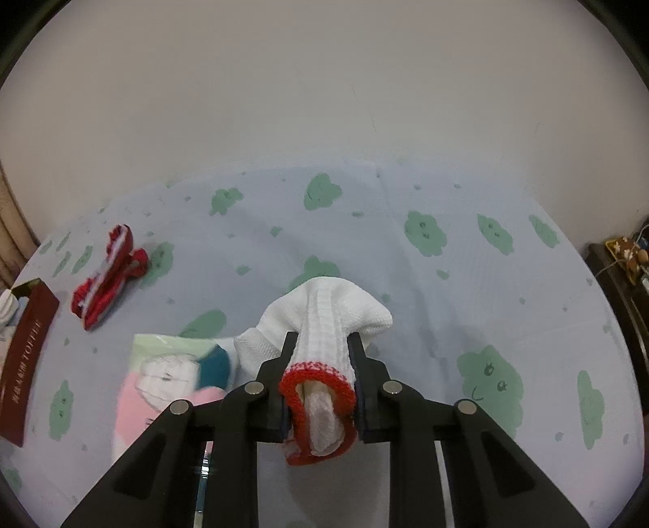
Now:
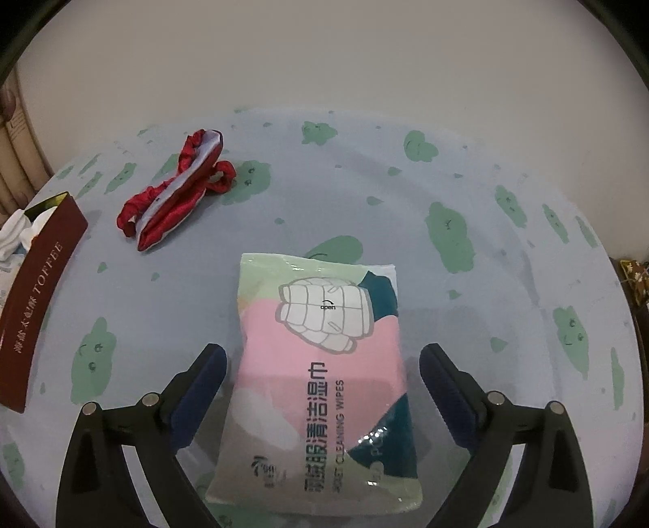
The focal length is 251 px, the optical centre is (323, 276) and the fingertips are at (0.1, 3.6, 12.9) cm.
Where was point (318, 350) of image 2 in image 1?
[152, 410]
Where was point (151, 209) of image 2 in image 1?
[88, 298]
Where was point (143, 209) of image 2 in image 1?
[84, 298]
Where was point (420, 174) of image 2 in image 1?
[308, 226]
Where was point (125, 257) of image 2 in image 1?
[80, 334]
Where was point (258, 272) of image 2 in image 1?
[140, 350]
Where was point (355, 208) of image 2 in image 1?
[230, 280]
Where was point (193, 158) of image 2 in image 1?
[113, 251]
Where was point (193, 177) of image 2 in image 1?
[110, 271]
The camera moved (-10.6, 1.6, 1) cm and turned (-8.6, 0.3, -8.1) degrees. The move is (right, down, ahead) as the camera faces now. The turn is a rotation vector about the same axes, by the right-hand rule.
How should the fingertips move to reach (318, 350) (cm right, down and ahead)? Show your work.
Match in image 1: (152, 410)
Lens distortion: too large to triangulate
Depth ≈ 10.4 cm
Right of the camera = (x - centre x) * depth / focal length = (318 - 323) * 10.4 / 251 = -0.2 cm
Down from the camera = (y - centre y) * depth / focal length = (350 - 276) * 10.4 / 251 = 3.1 cm
From the fingertips = (right, down, depth) - fingertips = (-0.2, 3.1, 10.4) - (0.1, 3.6, 12.9) = (-0.3, -0.5, -2.5) cm
Would the fingertips close on that exact spot? maybe
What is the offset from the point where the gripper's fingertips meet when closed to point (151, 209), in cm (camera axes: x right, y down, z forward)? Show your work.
Match in image 1: (88, 298)
Lens distortion: too large to triangulate
Depth ≈ 15.5 cm
Right of the camera ≈ -13.3 cm
Down from the camera ≈ -5.1 cm
From the fingertips = (right, down, depth) - fingertips = (-13.3, -5.1, 15.5) - (0.1, 3.6, 12.9) = (-13.4, -8.7, 2.6) cm
Would the fingertips close on that exact spot? no
